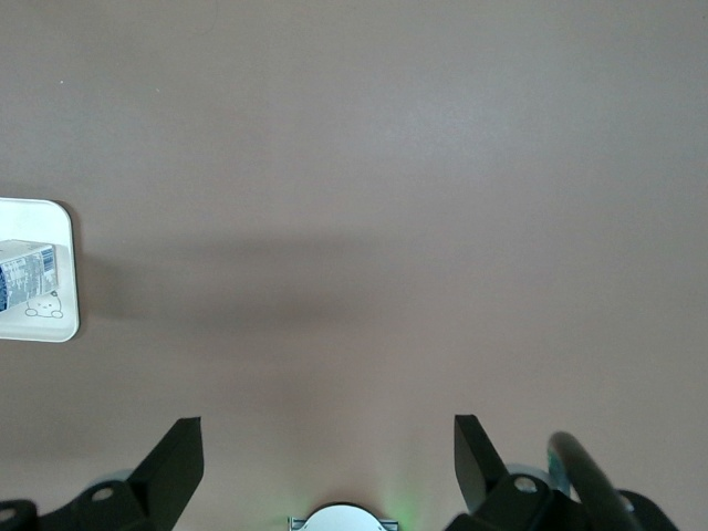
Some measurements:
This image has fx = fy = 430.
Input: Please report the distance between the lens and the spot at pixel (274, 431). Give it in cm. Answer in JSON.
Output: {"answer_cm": 68.9}
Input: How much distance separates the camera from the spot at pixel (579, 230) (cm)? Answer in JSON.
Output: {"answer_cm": 60.0}
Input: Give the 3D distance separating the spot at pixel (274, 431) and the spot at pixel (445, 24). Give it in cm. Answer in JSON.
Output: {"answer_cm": 64.6}
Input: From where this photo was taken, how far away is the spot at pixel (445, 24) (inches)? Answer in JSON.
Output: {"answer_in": 21.7}
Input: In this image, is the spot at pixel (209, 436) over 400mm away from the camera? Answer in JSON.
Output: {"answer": true}
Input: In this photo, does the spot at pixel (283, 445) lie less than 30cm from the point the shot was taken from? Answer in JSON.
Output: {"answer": false}
